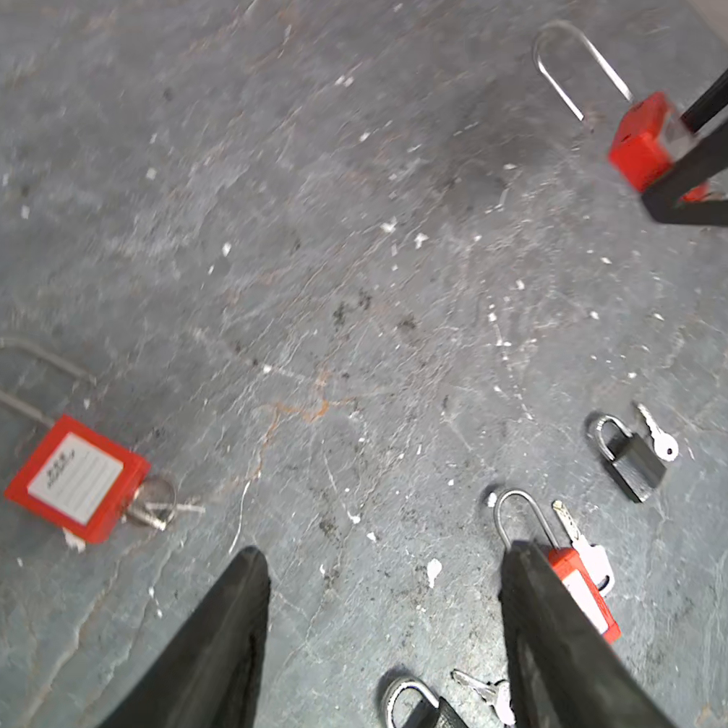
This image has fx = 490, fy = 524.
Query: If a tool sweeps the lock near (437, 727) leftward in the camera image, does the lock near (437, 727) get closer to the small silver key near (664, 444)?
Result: no
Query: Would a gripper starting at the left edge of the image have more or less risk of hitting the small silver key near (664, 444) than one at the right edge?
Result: less
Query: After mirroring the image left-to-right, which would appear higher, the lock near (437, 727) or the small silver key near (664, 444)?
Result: the small silver key
